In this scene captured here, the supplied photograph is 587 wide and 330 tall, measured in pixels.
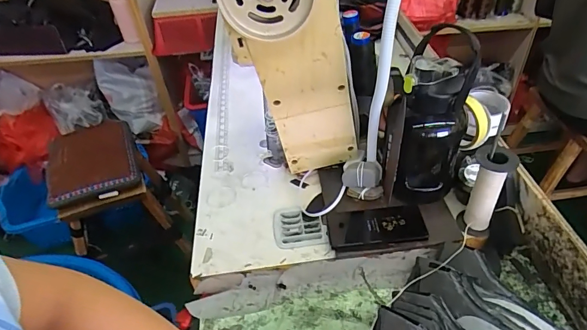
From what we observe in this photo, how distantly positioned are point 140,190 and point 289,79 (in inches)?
31.08

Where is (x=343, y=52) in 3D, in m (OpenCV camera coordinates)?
(0.075, -0.163, 0.584)

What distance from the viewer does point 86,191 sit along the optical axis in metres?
1.170

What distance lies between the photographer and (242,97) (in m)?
0.989

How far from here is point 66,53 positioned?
1704mm

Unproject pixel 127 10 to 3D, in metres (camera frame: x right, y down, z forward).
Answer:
(-0.629, -0.590, 1.647)

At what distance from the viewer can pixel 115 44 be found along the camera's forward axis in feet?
5.799

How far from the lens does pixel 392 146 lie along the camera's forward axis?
2.051 feet

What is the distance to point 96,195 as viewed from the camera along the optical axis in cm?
119.2

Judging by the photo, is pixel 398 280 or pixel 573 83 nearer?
pixel 398 280

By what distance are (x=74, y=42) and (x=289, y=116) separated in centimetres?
140.9

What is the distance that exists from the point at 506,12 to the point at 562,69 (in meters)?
0.728

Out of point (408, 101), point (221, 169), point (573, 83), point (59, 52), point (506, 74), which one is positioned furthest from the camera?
point (506, 74)

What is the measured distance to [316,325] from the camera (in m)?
0.547

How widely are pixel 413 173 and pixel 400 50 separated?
1.975ft

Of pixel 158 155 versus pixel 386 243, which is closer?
pixel 386 243

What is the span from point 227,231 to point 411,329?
34.6cm

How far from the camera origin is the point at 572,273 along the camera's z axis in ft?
1.683

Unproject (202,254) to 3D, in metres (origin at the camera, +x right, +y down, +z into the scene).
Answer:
(-0.140, 0.142, 0.635)

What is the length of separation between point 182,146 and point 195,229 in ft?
4.413

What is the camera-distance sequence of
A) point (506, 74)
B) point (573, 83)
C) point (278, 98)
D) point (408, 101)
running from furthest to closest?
point (506, 74), point (573, 83), point (278, 98), point (408, 101)

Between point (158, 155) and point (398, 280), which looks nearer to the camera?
point (398, 280)

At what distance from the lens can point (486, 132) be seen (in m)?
0.640
